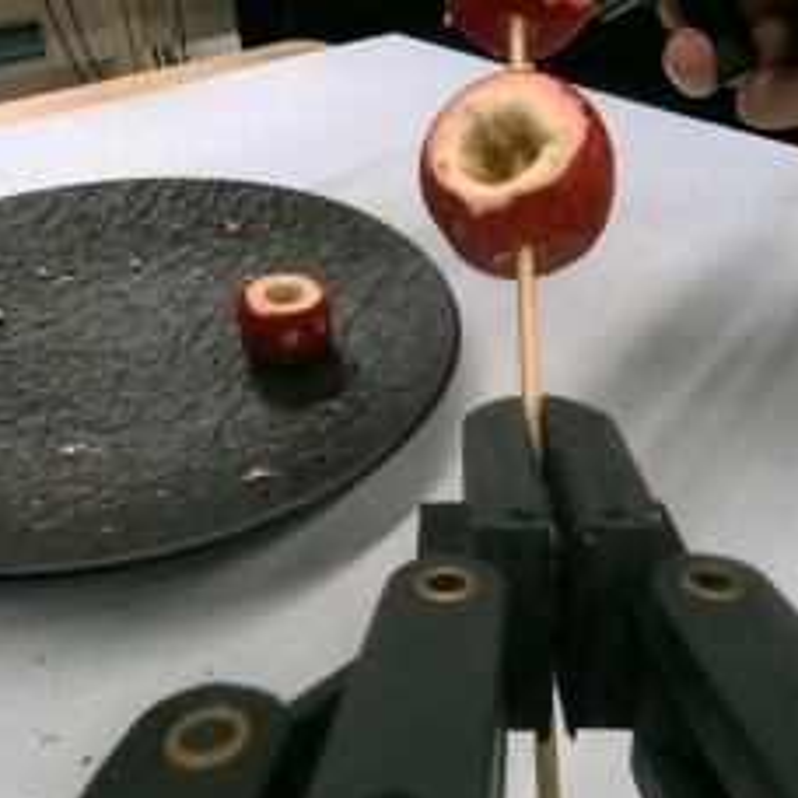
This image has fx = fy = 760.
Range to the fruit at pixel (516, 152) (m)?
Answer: 0.110 metres.
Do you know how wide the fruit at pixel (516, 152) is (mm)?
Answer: 26 millimetres.
